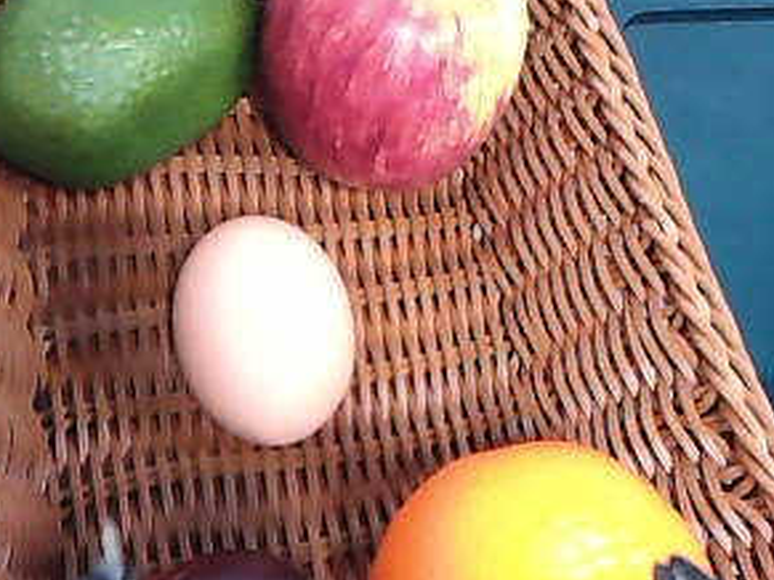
Prompt: If you stood beside the camera facing the same way as the lens, which side is the brown woven wicker basket at pixel (538, 296) on, left or right?
Response: Right.

Prompt: In the picture, if the egg at pixel (267, 333) slid a little to the left, would the sideways gap between the egg at pixel (267, 333) and the red-yellow apple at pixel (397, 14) widen?
Response: Yes.

Prompt: After turning the picture upside down, would the green avocado end up nearer the bottom edge than the egg at pixel (267, 333)?
Response: Yes.

Prompt: If this picture were rotated 180 degrees, would the egg at pixel (267, 333) end up to the right or left of the green avocado?
Response: Left.

Prompt: Along the image's horizontal, which way should someone push the green avocado to move it toward the red-yellow apple, right or left?
Response: Right.

